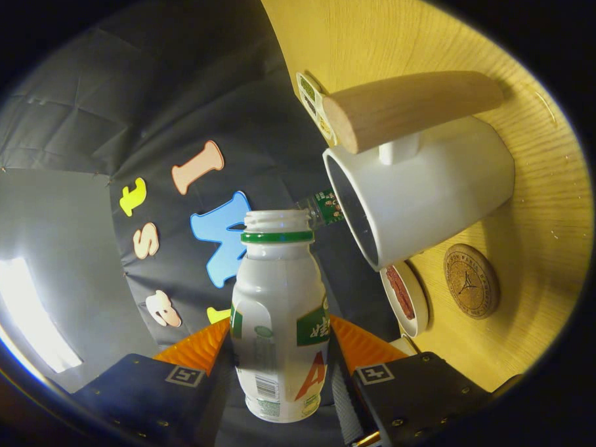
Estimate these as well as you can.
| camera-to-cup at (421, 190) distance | 0.077 meters |
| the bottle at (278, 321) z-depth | 0.087 meters |
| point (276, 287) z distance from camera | 0.091 meters |
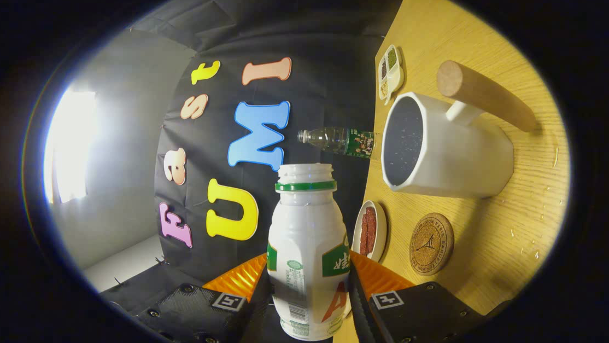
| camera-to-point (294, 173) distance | 0.097 meters |
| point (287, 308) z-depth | 0.089 meters |
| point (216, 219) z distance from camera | 0.821 meters |
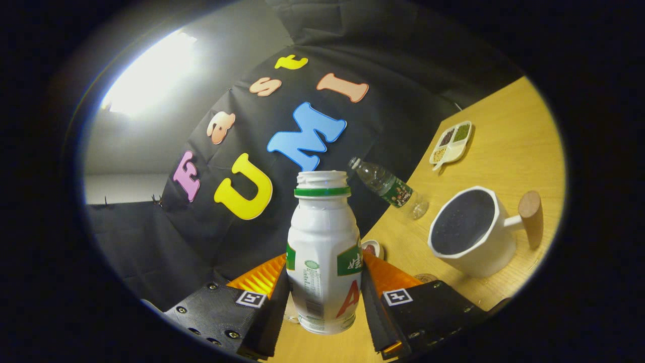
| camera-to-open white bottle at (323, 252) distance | 0.090 meters |
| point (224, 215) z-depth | 0.755 meters |
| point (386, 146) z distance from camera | 0.733 meters |
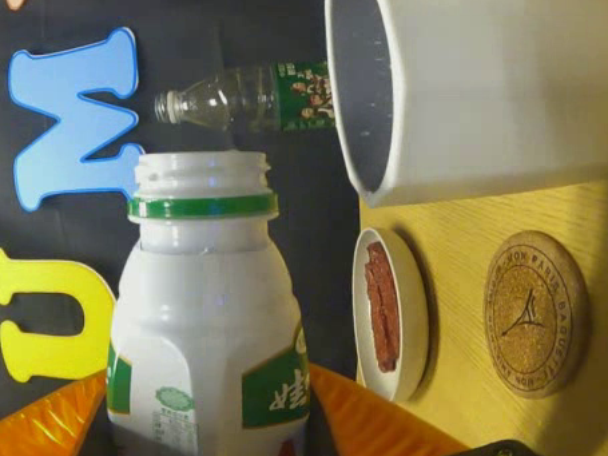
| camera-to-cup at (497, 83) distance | 0.078 meters |
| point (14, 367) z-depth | 0.769 meters |
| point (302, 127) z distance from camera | 0.353 meters |
